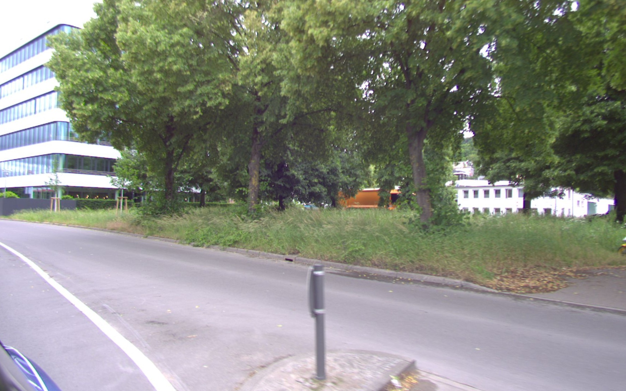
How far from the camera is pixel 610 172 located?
14747 mm

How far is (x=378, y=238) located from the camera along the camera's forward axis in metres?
10.7

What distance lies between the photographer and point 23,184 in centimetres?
4452

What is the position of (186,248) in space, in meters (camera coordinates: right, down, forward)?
(-5.04, 2.06, 14.16)

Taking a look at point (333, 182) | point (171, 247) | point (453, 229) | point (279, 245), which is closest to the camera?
point (453, 229)

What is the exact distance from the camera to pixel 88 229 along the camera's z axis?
73.7 feet

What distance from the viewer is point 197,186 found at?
1351 inches

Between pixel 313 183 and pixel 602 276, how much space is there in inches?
717

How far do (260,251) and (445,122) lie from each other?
271 inches

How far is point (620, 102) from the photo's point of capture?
1438 cm

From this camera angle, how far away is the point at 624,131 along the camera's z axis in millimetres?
15129

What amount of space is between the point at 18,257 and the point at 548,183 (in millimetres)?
23211

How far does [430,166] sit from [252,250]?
20.7 ft

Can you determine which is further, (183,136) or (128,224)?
(183,136)

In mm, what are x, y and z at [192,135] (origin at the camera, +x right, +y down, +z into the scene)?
(-6337, -3044, 18708)

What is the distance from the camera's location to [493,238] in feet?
27.6

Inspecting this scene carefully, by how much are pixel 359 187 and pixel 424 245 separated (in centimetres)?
2199

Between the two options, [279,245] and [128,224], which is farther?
[128,224]

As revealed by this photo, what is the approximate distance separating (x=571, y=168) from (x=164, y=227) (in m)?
19.4

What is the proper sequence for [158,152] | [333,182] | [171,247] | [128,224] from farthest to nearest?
[333,182] → [158,152] → [128,224] → [171,247]

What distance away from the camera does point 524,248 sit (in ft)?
28.6

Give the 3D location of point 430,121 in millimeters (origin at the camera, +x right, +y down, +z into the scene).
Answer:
(3267, -1999, 9787)
